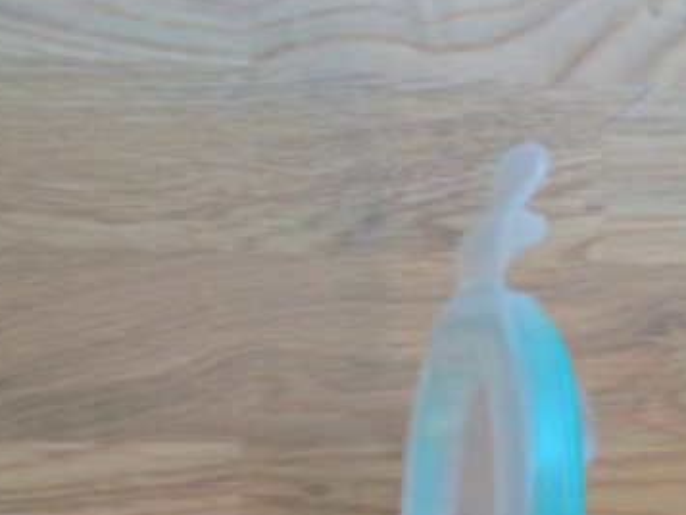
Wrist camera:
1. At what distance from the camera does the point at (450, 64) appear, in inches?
13 inches
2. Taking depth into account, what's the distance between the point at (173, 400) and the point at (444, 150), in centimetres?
10 centimetres
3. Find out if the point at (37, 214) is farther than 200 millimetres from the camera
yes
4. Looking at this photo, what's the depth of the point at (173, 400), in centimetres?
30 centimetres
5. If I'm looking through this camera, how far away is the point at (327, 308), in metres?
0.31 metres
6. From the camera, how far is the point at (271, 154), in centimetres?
31 centimetres
